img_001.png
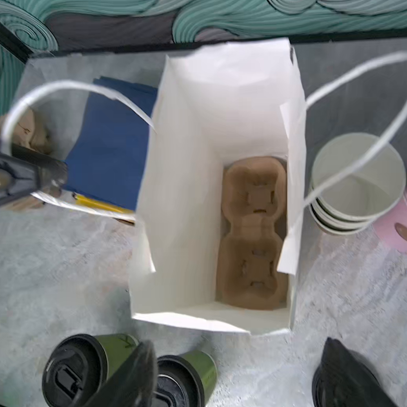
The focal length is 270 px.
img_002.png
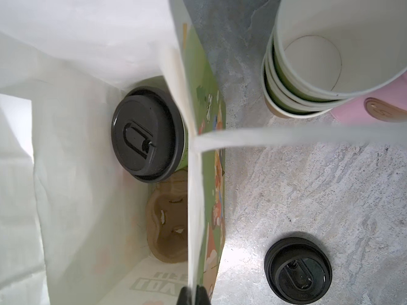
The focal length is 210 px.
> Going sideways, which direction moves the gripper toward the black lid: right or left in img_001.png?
left
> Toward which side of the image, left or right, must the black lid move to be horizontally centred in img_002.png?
left
